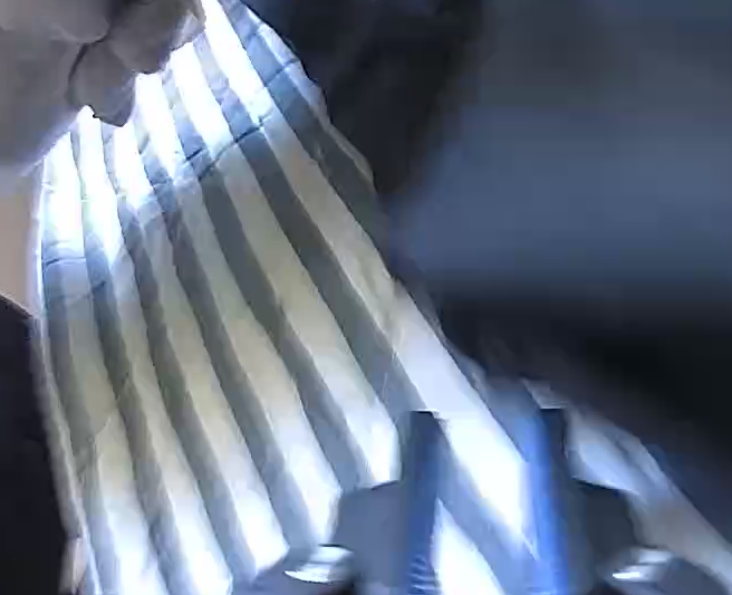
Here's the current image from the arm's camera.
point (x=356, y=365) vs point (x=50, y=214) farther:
point (x=50, y=214)
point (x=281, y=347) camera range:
19.2 centimeters
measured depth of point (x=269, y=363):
19.2 centimeters
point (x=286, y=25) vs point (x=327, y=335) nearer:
point (x=327, y=335)
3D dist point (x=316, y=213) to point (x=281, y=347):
4.2 centimeters
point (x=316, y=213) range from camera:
20.5 centimeters
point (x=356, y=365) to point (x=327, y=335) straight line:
1.4 centimeters
